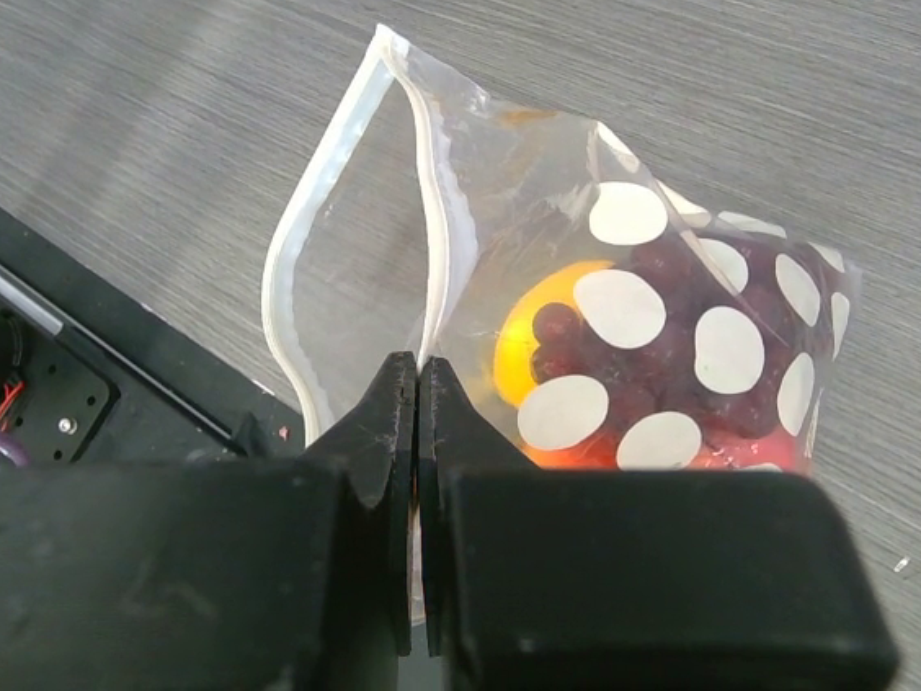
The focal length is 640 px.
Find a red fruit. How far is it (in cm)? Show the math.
Position in the image: (554, 324)
Opposite edges: (533, 322), (580, 322)
Size in the image = 580 − 533 = 47 px
Actual size ≈ 1.3 cm
Depth = focal length × actual size / size in the image = 640 × 1.3 / 47 = 17.7 cm
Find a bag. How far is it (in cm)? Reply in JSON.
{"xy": [627, 327], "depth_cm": 17.7}
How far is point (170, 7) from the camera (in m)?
0.470
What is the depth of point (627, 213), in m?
0.196
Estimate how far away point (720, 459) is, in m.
0.187
